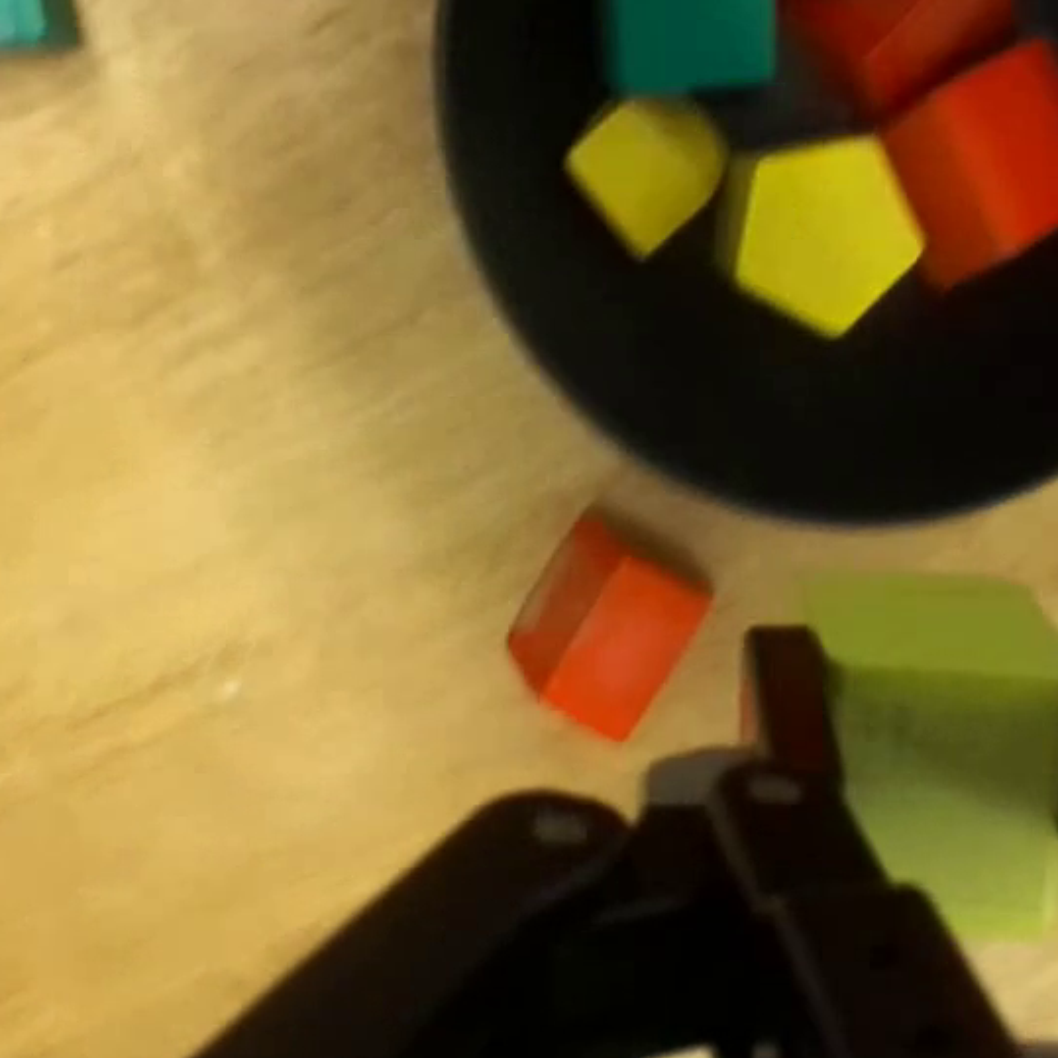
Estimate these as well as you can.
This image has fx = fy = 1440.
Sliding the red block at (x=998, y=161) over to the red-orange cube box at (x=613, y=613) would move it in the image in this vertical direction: down.
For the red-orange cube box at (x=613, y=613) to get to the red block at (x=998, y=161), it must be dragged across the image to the right.
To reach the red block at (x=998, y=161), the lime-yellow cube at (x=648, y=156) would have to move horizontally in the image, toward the right.
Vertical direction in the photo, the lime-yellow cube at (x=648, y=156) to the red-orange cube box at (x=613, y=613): down.
